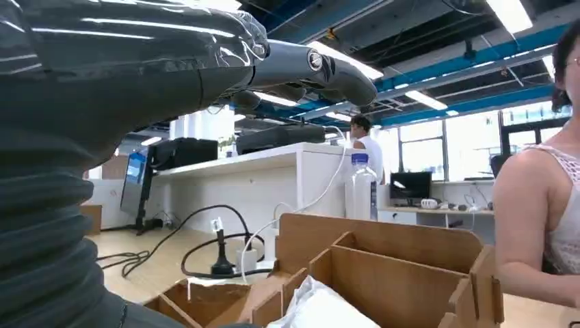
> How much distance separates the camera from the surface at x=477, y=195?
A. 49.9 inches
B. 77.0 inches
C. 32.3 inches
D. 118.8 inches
B
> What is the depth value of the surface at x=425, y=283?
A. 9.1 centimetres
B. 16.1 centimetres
B
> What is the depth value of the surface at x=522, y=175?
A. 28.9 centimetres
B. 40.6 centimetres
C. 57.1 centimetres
C
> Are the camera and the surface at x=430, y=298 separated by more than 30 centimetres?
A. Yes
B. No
B
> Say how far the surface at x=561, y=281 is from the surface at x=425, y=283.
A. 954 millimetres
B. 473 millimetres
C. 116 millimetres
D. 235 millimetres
B
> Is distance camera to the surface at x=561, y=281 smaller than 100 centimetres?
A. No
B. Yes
B
